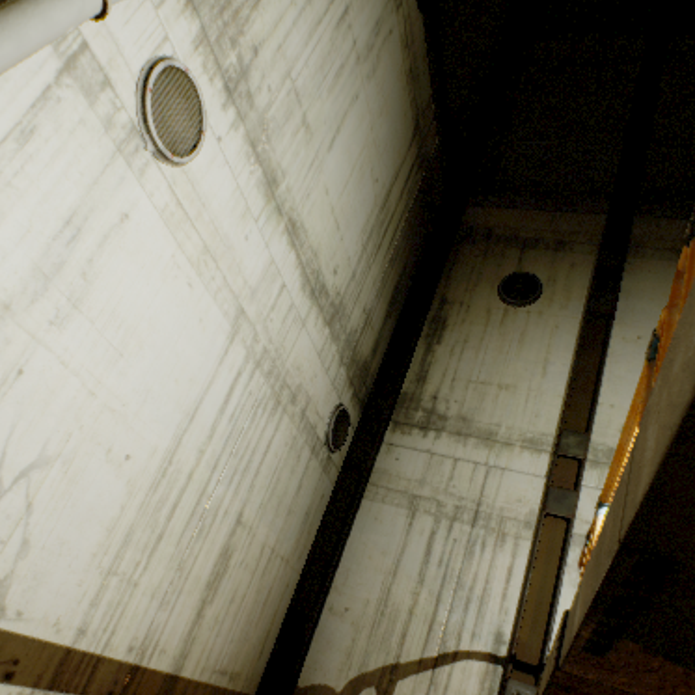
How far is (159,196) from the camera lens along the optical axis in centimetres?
537

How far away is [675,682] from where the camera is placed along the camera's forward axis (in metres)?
1.61

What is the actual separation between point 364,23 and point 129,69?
4.78m

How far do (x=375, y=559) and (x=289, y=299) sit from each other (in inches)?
178

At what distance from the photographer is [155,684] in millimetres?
6070

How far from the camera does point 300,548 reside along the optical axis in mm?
9146

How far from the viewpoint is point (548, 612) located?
8266 mm

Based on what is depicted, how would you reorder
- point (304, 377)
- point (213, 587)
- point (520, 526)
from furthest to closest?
point (520, 526)
point (304, 377)
point (213, 587)

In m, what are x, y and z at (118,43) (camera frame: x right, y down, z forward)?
(-1.72, -2.23, 4.80)

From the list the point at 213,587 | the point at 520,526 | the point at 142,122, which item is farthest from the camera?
the point at 520,526

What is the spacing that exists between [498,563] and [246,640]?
13.0ft

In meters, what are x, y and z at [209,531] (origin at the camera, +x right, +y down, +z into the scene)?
(-1.60, 2.17, 6.69)

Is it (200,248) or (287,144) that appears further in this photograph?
(287,144)

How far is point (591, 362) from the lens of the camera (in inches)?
416

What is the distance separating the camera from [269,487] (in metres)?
7.90

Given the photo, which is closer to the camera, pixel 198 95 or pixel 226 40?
pixel 198 95

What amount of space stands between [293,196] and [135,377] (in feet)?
10.7

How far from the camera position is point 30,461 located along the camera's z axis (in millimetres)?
4380

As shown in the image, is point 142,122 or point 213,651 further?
point 213,651

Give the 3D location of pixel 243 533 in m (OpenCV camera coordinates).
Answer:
(-1.34, 2.42, 7.41)

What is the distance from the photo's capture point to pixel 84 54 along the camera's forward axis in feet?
14.9

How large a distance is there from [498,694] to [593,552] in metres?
7.82

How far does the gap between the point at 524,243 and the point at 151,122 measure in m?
9.17
